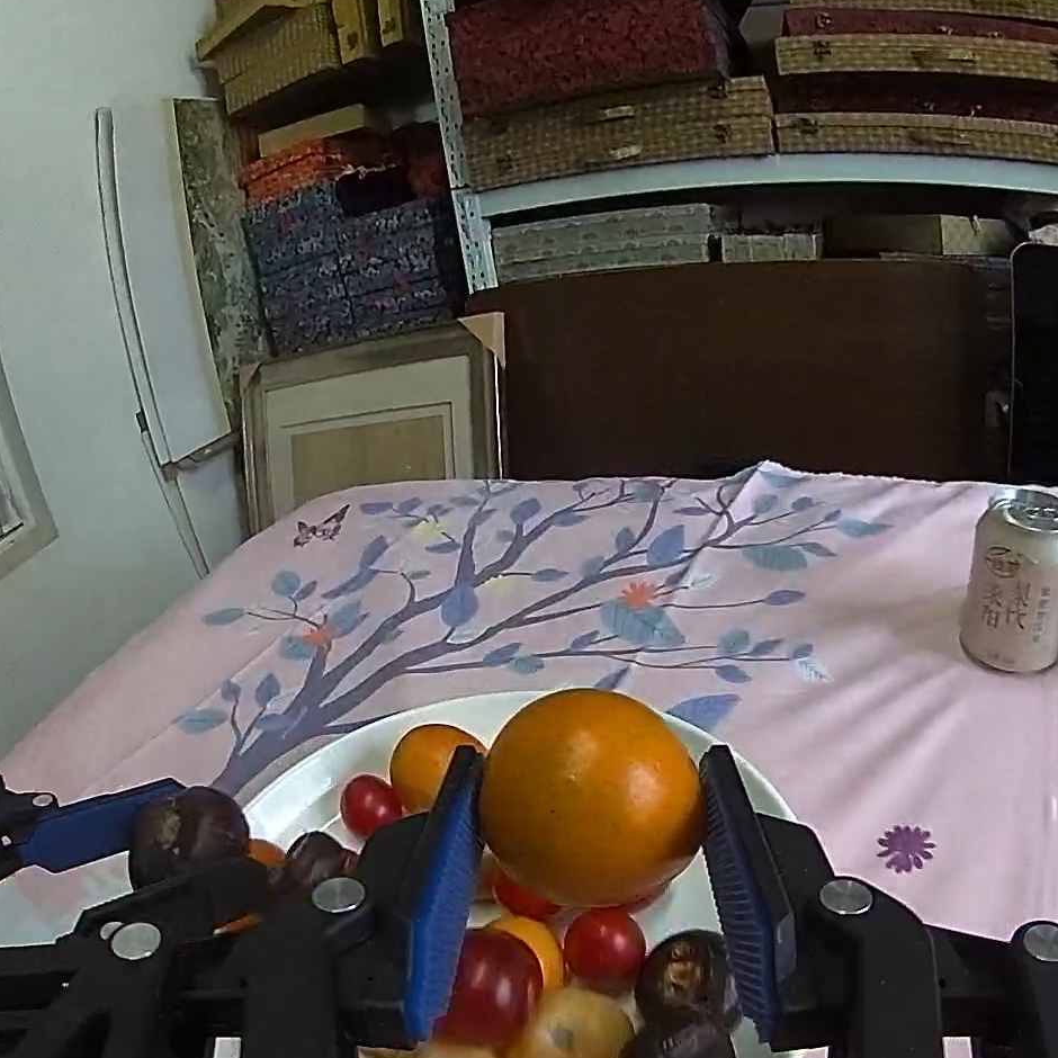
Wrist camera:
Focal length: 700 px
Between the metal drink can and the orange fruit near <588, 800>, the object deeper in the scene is the metal drink can.
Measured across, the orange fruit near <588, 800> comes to 1.4 inches.
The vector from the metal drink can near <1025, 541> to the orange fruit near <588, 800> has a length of 12.1 inches.
